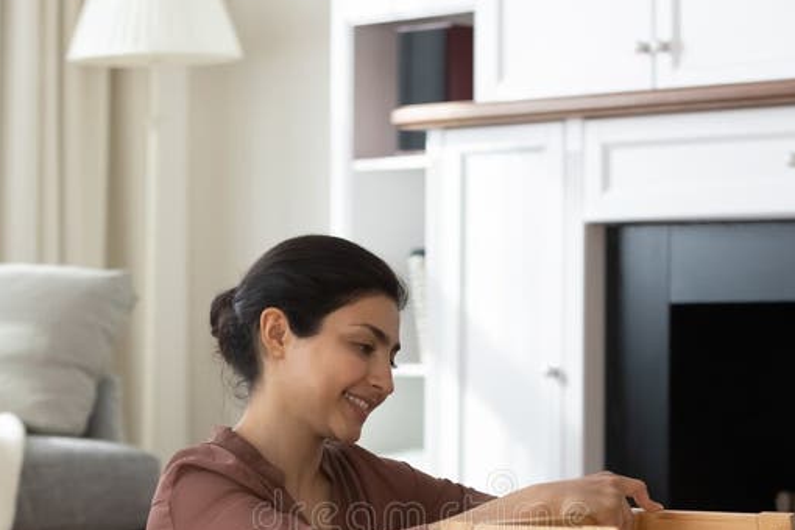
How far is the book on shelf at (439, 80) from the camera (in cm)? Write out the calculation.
Edge pixels: (423, 25), (423, 150)
Actual size: about 25.7 cm
Apparent size = 150 - 25 = 125 px
Focal length: about 2120 px
Depth = focal length * actual size / apparent size = 2120 * 25.7 / 125 = 435.9 cm
